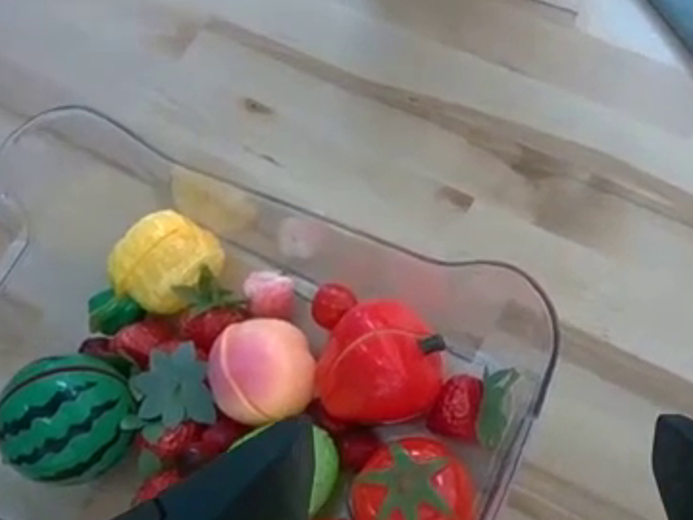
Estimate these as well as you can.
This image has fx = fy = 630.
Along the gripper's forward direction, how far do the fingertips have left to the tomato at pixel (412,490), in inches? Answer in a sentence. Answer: The forward offset of the tomato at pixel (412,490) from the gripper's fingertips along the tool axis is 5.2 in.
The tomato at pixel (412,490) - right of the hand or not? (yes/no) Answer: No.
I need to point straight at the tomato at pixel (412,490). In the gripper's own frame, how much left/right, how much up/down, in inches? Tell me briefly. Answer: Move 0.9 in left and 3.9 in down.
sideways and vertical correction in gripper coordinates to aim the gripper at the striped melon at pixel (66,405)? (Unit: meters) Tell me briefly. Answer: It's 0.181 m left and 0.073 m down.
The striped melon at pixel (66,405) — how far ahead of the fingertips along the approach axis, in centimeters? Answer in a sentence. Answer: The forward distance from the fingertips along the gripper's axis to the striped melon at pixel (66,405) is 15.8 cm.
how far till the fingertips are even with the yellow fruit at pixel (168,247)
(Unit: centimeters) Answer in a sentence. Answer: In the pointing direction, the distance still to close between the jaws and the yellow fruit at pixel (168,247) is 22.0 cm.
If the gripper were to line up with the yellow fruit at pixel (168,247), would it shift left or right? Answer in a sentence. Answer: In this image, the yellow fruit at pixel (168,247) sits on the gripper's left.
